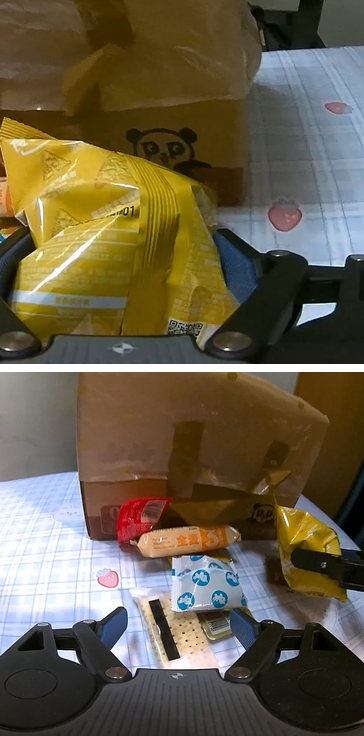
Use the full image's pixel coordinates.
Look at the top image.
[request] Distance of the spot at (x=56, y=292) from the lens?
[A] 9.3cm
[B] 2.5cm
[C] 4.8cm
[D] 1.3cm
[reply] A
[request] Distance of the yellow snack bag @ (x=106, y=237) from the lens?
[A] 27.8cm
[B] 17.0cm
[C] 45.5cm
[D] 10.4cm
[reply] D
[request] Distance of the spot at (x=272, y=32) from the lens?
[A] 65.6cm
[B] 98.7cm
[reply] B
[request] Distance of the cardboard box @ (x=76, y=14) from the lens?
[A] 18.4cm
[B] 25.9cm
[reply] A
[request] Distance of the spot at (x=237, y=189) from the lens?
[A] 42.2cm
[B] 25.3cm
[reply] B
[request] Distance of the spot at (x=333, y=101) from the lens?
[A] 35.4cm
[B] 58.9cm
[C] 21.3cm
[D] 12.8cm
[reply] A
